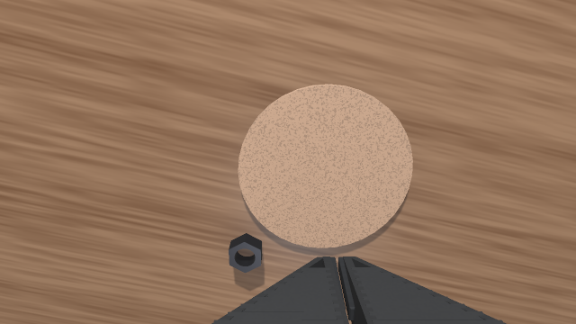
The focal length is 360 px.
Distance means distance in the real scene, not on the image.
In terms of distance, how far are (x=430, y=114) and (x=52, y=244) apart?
240 millimetres

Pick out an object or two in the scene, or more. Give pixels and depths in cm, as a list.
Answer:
- nut (245, 260): 22.2 cm
- coaster (325, 166): 20.1 cm

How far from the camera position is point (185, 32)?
0.592ft

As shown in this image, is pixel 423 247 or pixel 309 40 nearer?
pixel 309 40

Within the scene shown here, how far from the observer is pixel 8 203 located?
8.41 inches

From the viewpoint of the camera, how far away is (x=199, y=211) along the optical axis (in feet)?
0.70

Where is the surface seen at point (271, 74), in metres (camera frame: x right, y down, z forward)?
(-0.009, -0.046, 0.187)

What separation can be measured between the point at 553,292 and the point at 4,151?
35.1 cm

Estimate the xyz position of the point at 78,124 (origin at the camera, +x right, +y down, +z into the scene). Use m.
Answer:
(-0.116, -0.021, 0.197)

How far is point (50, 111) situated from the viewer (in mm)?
194

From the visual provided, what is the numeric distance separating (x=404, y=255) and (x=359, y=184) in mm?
60

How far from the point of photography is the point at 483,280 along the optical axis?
0.23m

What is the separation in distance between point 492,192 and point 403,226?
0.181 feet

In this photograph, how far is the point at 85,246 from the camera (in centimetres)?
22.4

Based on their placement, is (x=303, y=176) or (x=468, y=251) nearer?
(x=303, y=176)

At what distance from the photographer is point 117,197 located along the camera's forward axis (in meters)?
0.21

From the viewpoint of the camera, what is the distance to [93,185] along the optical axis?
0.21 meters
